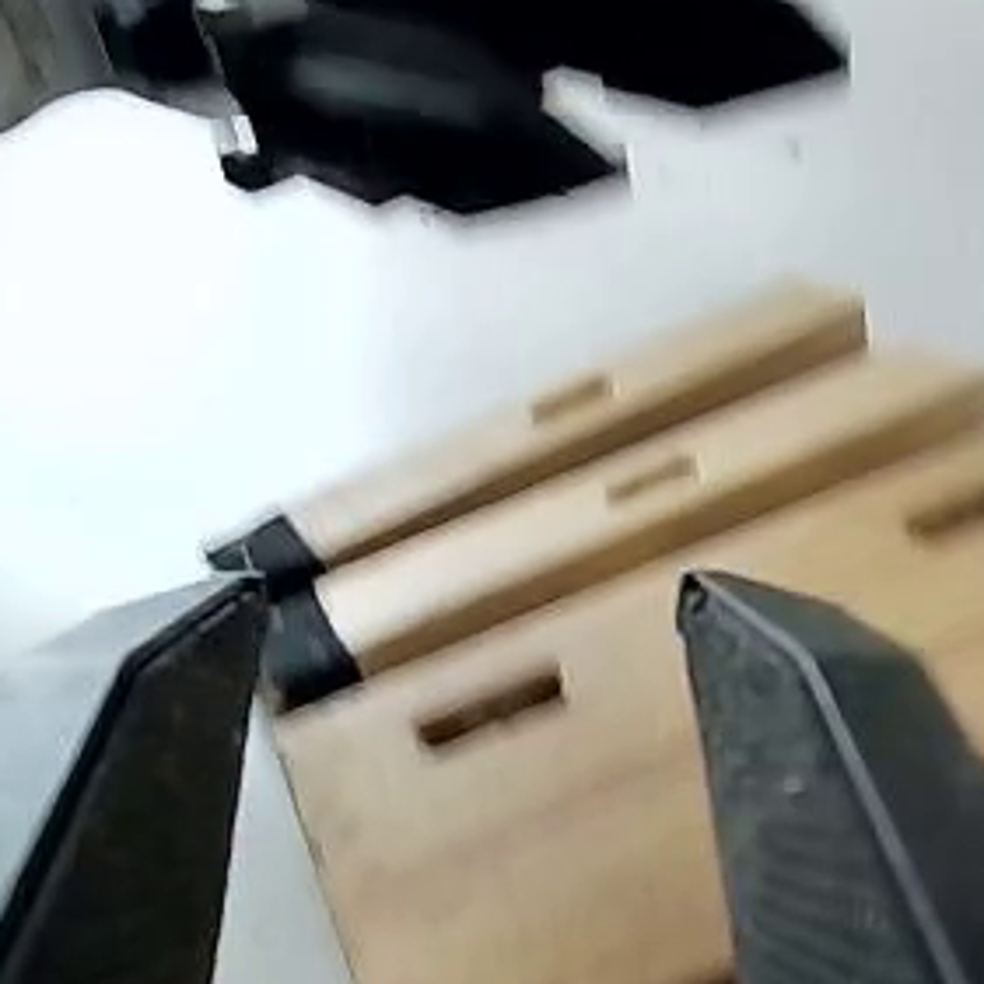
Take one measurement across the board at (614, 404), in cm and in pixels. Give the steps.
True size ≈ 21.6 cm
Edges: (224, 569), (860, 301)
Size in pixels = √((860 - 224)² + (569 - 301)²) = 690 px
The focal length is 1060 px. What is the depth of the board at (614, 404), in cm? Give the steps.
Distance = focal length × true size / size in pixels = 1060 × 21.6 / 690 = 33.2 cm
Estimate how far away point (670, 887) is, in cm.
19.4
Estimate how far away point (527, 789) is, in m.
0.218
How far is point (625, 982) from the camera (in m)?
0.183
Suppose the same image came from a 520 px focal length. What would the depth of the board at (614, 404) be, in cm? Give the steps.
Distance = focal length × true size / size in pixels = 520 × 21.6 / 690 = 16.3 cm
